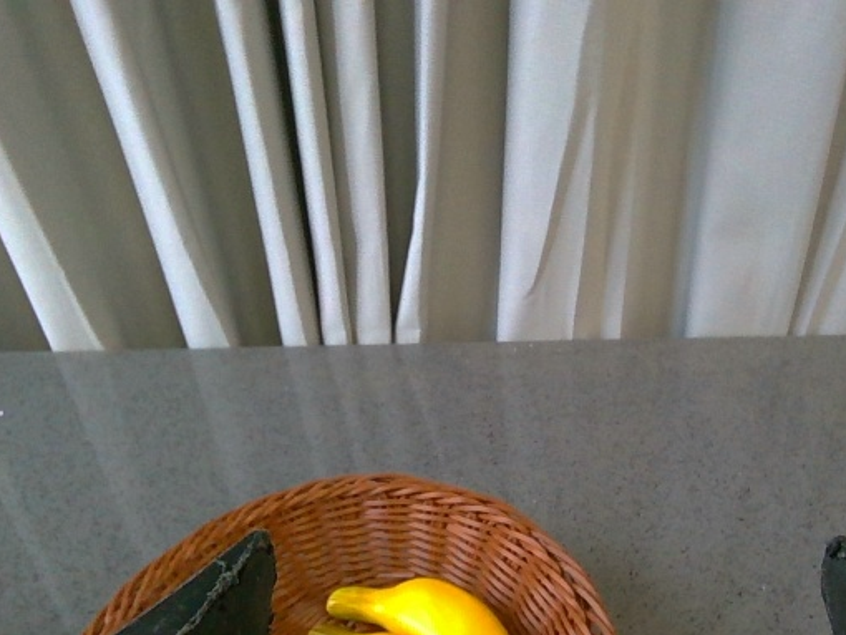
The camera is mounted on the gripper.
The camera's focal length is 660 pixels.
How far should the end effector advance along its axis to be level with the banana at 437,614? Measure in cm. Estimated 15.2 centimetres.
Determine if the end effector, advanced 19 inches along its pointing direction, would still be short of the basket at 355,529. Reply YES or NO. NO
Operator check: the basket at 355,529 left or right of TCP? Easy: left.
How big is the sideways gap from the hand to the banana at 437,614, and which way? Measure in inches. I'd say 1.4 inches left.
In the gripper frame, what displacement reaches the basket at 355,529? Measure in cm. Go 8.7 centimetres left, 17.9 centimetres down and 21.4 centimetres forward.
